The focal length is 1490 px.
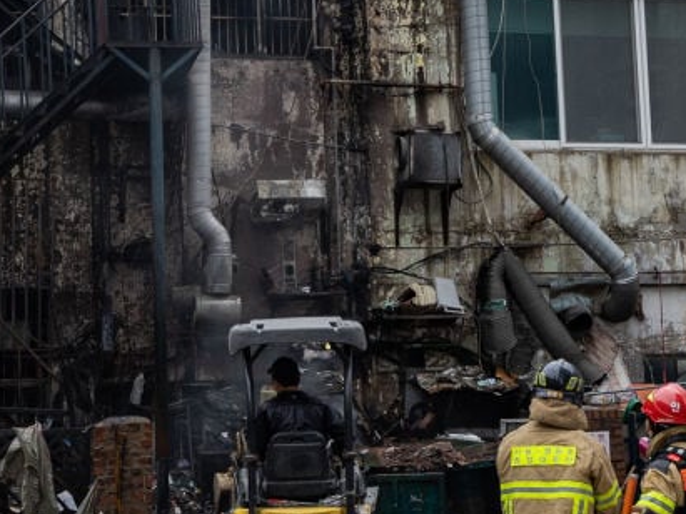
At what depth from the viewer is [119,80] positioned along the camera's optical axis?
1605 centimetres

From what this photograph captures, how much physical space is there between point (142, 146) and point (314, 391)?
4.04 meters

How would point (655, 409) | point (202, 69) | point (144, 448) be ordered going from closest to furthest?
point (655, 409) → point (144, 448) → point (202, 69)

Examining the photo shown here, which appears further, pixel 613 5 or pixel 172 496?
pixel 613 5

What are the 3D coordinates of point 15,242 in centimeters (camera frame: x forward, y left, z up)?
(1641, 358, 15)

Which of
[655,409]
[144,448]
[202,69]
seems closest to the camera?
[655,409]

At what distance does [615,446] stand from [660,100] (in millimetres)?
5576

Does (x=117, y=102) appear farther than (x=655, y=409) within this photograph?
Yes

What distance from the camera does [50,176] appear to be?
54.5 feet

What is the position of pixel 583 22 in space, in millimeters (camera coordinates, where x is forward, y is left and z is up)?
(18094, -2923, 2850)

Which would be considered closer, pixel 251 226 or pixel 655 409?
pixel 655 409

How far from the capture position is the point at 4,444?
13772 mm

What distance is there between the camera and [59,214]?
1655 cm

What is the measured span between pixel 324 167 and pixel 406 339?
7.09 feet

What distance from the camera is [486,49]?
665 inches

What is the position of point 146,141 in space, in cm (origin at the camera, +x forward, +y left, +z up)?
(1682, 221, 130)

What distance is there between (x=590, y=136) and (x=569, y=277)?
1851mm

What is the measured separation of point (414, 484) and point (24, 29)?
6.78 m

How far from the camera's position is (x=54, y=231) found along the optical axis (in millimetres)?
16512

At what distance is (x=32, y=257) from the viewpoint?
16.4 m

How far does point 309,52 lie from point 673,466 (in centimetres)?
1078

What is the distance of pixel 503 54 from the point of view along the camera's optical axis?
17799mm

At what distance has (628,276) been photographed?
1681cm
